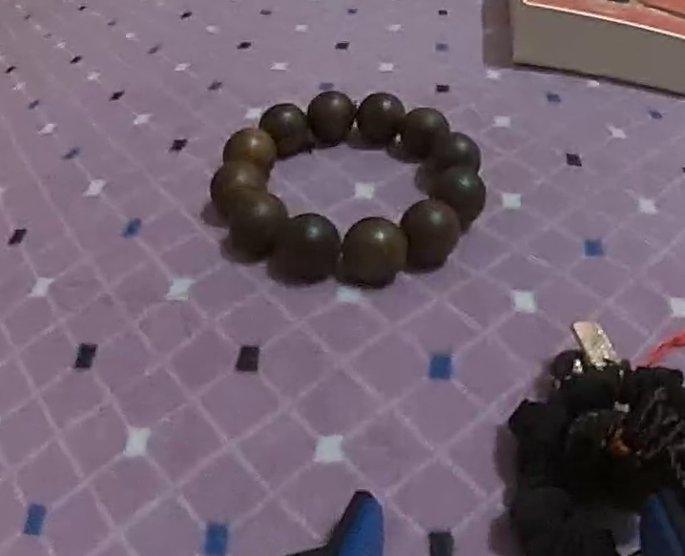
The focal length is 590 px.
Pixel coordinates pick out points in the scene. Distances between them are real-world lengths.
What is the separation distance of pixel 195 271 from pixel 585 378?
0.122 meters

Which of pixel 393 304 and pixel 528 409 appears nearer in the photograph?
pixel 528 409

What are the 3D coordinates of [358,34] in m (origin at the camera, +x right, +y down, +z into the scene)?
(0.002, -0.135, 0.309)

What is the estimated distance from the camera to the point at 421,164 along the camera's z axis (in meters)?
0.220

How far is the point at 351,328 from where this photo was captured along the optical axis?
0.168 meters

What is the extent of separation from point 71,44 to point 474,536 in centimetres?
36.5

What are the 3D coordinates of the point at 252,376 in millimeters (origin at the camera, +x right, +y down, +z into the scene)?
(-25, 26, 158)

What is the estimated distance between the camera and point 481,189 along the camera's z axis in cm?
19.1

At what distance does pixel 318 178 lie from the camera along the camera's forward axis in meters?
0.217

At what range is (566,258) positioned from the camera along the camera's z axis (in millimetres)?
186

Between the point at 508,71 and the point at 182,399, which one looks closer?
the point at 182,399

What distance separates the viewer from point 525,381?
0.504 ft

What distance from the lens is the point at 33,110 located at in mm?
274

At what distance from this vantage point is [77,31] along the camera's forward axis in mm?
348

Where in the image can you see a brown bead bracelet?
[344,188]

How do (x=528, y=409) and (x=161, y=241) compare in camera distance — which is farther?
(x=161, y=241)

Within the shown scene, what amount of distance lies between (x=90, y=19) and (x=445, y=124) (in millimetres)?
295

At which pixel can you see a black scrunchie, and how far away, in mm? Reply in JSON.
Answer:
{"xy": [633, 455], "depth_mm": 109}

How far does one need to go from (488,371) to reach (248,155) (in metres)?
0.112
